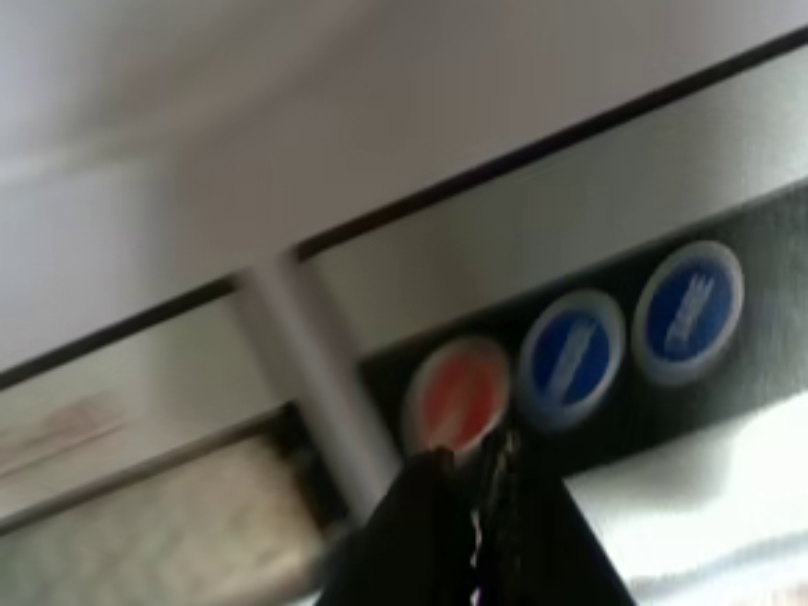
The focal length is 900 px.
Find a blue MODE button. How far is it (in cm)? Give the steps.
Position in the image: (693, 297)
Edges: (653, 381), (721, 245)
Span in the image = √((721 − 653)² + (381 − 245)²) = 152 px
Real span ≈ 1.8 cm
Distance from the camera = focal length × real span ÷ span in the image = 900 × 1.8 ÷ 152 = 10.7 cm
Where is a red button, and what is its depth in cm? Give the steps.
Position in the image: (455, 405)
Edges: (453, 449), (460, 339)
Span in the image = √((460 − 453)² + (449 − 339)²) = 110 px
Real span ≈ 1.4 cm
Distance from the camera = focal length × real span ÷ span in the image = 900 × 1.4 ÷ 110 = 11.5 cm
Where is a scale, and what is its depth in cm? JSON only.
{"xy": [596, 211], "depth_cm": 10.1}
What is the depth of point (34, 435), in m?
0.110
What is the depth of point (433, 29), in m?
0.098
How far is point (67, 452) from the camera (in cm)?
11.0
